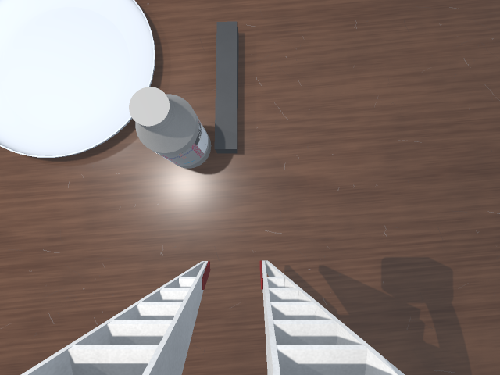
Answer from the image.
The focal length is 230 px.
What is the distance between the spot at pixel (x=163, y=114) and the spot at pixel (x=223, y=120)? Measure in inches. 3.8 inches.
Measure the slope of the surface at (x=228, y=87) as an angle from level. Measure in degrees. 0°.
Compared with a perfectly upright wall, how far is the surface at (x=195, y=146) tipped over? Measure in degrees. 0°.
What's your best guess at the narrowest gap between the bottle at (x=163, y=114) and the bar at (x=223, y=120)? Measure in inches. 0.3 inches.
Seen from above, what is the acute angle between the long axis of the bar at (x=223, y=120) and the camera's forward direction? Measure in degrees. 5°.
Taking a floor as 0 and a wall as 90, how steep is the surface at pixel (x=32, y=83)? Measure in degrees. 0°.
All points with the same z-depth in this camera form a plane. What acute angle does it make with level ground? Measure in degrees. 6°.
